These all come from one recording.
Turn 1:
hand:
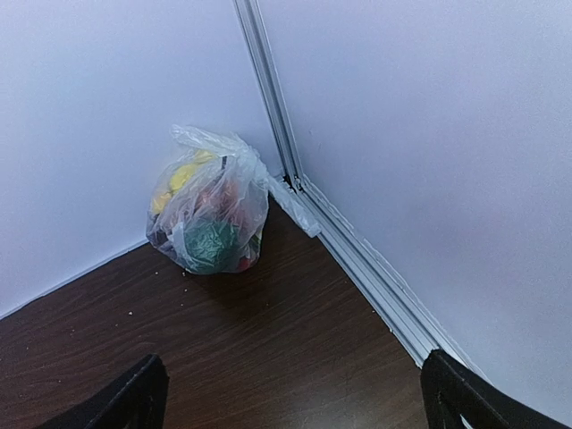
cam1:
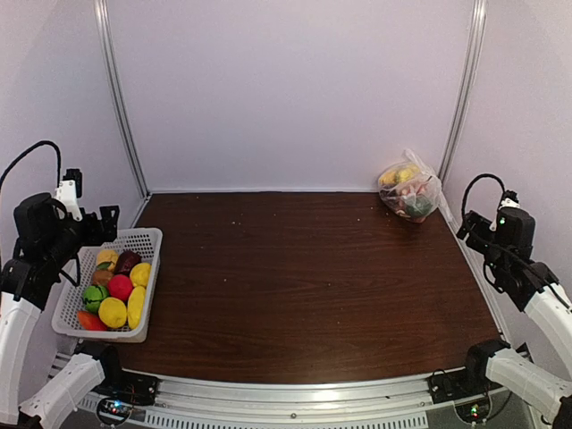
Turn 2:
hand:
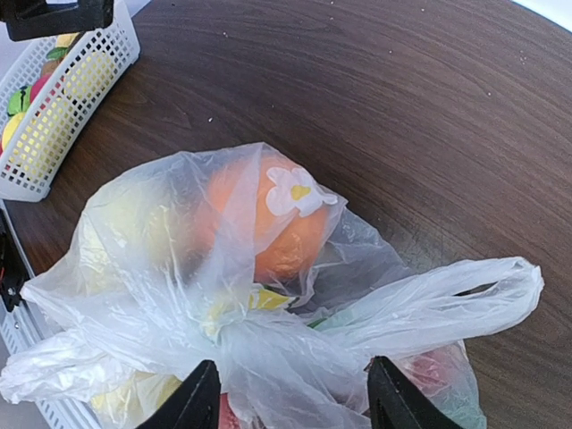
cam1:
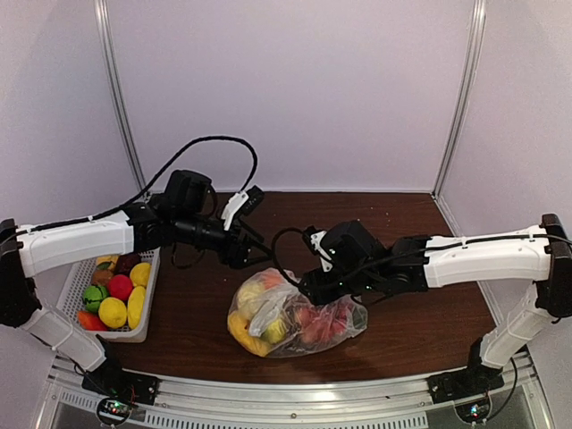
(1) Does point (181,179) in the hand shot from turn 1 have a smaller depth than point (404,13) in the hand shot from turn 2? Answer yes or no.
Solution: no
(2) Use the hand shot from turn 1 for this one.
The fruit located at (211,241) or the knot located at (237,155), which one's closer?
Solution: fruit
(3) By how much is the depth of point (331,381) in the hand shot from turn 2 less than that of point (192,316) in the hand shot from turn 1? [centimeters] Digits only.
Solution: 31.3
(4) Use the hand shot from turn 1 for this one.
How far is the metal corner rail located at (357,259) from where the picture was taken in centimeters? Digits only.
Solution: 41.4
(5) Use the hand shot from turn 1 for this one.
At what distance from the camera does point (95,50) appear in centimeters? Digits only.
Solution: 36.8
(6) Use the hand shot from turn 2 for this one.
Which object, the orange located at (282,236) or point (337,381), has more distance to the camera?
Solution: orange located at (282,236)
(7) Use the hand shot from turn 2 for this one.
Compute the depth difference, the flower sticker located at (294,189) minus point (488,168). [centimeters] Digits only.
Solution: -7.8
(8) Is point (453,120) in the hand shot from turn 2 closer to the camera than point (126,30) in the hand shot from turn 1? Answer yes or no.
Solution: yes
